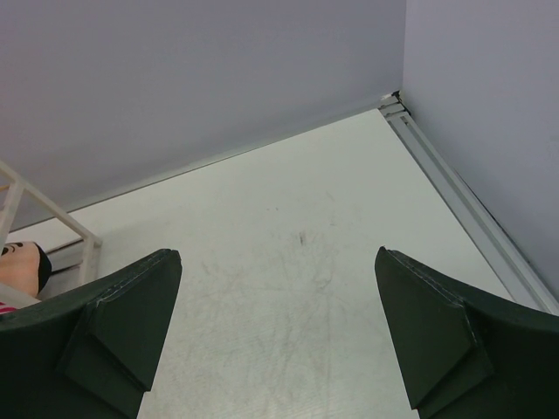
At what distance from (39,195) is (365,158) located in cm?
55.1

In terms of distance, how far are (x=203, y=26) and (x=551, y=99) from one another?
48.8 centimetres

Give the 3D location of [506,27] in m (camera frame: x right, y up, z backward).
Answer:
(0.271, 0.214, -0.403)

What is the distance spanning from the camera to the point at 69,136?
0.643 metres

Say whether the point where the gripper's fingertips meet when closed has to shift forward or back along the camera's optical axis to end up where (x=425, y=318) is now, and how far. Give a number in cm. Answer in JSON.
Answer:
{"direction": "back", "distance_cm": 5.0}

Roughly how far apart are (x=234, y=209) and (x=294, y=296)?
209mm

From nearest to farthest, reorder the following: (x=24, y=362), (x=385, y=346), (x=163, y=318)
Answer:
(x=24, y=362) < (x=163, y=318) < (x=385, y=346)

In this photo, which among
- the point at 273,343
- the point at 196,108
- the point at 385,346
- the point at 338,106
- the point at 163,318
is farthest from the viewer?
the point at 338,106

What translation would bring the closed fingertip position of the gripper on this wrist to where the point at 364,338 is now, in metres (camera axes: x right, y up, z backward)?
(0.117, -0.151, -0.299)

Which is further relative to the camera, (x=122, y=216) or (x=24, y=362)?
(x=122, y=216)

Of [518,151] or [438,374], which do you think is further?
[518,151]

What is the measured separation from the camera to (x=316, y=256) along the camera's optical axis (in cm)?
53.6

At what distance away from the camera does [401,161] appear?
0.608 metres

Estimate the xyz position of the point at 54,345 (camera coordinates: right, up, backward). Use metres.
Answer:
(-0.046, -0.028, -0.070)

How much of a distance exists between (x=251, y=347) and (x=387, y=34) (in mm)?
592

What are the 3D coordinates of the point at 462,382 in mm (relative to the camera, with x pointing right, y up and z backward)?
(43, -41, -80)

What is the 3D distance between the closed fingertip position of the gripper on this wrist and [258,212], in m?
0.466

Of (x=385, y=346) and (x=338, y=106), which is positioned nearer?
(x=385, y=346)

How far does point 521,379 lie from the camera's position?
0.061 metres

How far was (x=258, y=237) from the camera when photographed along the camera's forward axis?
1.909 feet

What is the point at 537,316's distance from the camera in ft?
0.240

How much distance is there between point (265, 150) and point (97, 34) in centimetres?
34.6

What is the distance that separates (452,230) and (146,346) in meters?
0.497

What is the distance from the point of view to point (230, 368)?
46.5cm

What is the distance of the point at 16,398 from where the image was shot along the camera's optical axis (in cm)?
6.3

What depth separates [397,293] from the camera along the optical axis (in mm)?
123

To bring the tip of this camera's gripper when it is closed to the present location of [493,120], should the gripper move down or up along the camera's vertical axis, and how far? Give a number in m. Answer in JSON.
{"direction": "up", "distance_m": 0.142}
